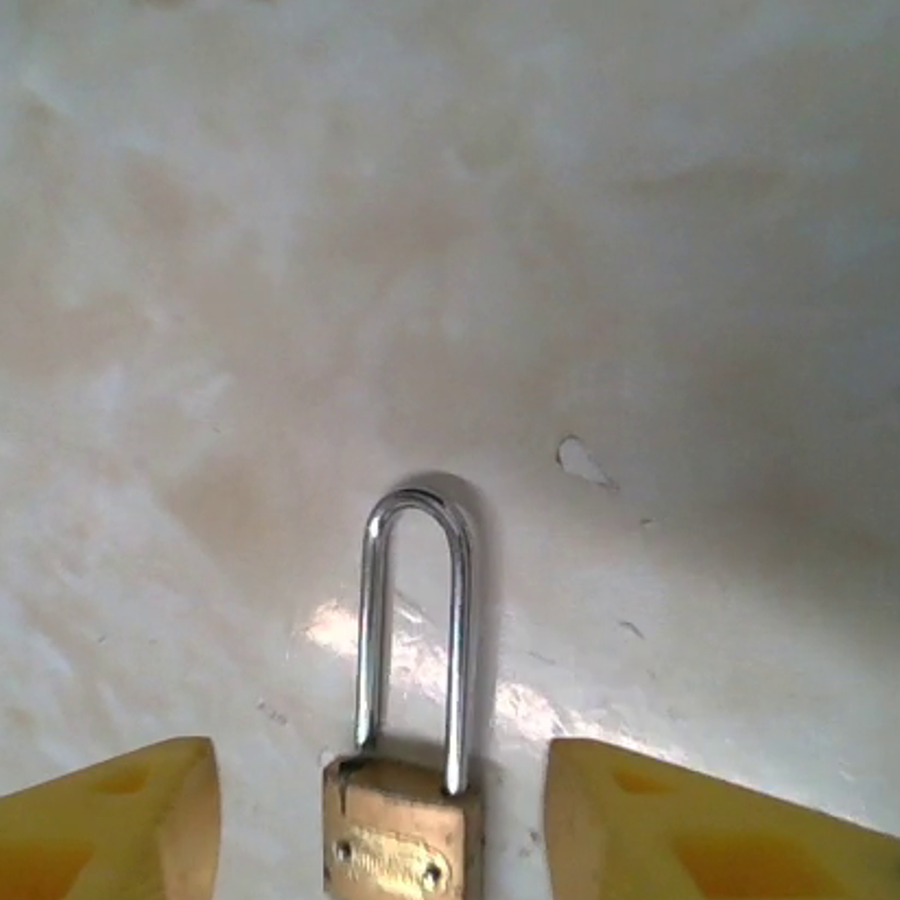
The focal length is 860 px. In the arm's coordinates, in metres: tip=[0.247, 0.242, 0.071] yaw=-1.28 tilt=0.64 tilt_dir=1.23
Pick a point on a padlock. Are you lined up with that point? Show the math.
Padlock: at (403, 824)
Where the gripper would land if lowered vertically: (567, 635)
Offset right in the image ~ -0.026 m
Offset up in the image ~ -0.036 m
Image right, in the arm's axes = (cos(yaw), sin(yaw)) = (cos(-1.28), sin(-1.28)) = (0.287, -0.958)
Image up, in the arm's axes = (-sin(yaw), cos(yaw)) = (0.958, 0.287)
Move = offset right * image right + offset up * image up = -0.026 * (0.287, -0.958) + (-0.036) * (0.958, 0.287) = (-0.042, 0.015) m
Target = tip + move = (0.247, 0.242) + (-0.042, 0.015) = (0.205, 0.257) m
Length of the move = sqrt((-0.042)**2 + 0.015**2) = 0.045 m
Lined up (within 0.02 m)? 0.045 >= 0.02, so no
